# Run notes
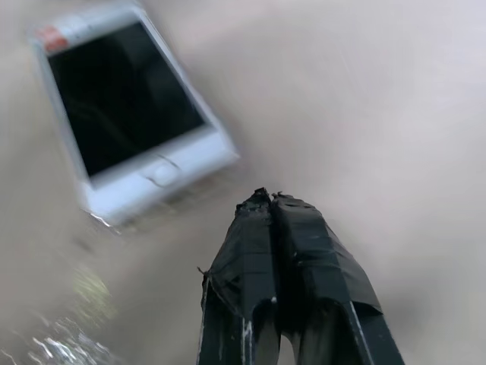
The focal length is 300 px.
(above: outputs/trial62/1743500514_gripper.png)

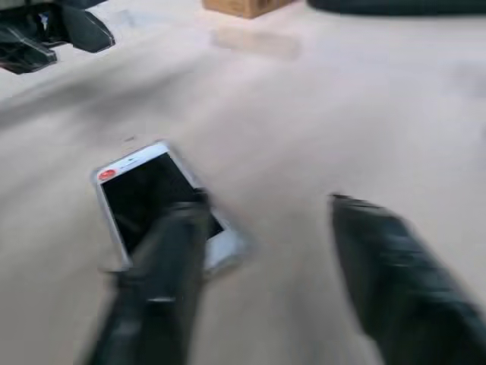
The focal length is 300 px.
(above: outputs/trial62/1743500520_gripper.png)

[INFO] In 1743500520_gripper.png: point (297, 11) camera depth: 400 millimeters.
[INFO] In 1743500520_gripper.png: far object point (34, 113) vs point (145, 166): Point (34, 113).
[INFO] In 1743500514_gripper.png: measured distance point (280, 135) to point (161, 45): 77 millimeters.
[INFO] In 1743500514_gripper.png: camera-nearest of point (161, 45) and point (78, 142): Point (78, 142).
